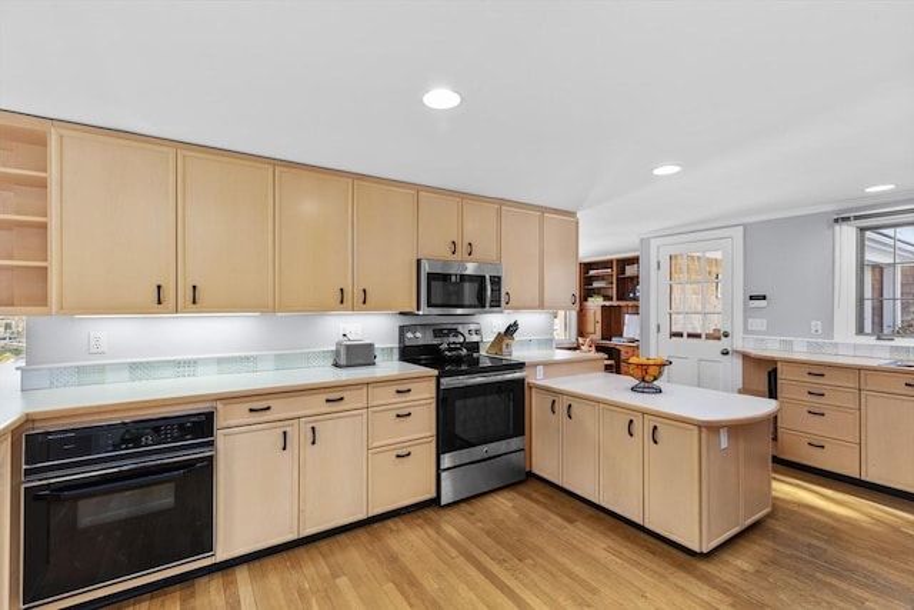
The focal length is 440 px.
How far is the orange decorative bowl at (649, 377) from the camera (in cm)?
280.1
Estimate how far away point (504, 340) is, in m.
3.699
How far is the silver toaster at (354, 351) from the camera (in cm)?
303.7
